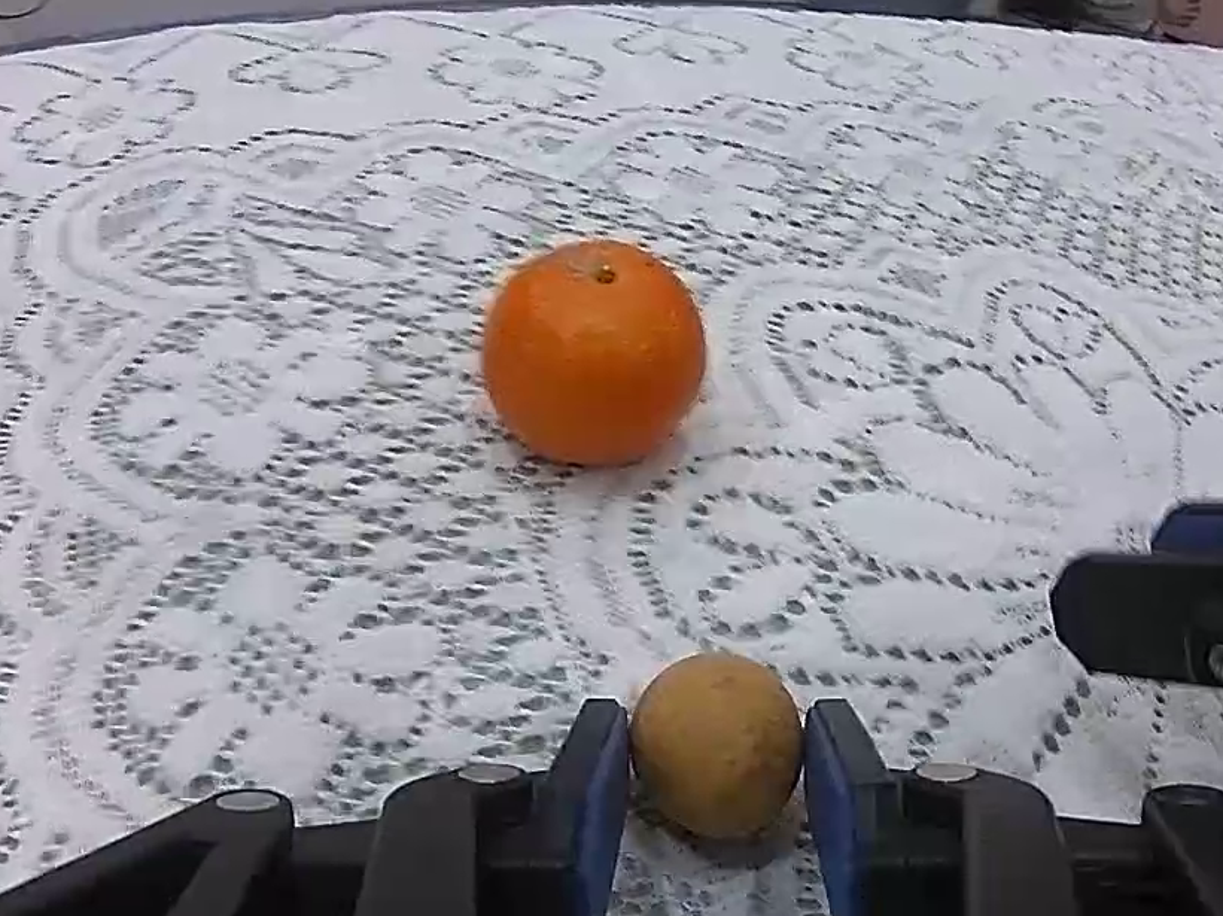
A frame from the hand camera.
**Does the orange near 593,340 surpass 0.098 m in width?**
No.

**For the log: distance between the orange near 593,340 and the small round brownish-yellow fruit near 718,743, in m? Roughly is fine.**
roughly 0.08 m

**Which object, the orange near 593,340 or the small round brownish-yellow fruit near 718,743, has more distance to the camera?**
the orange

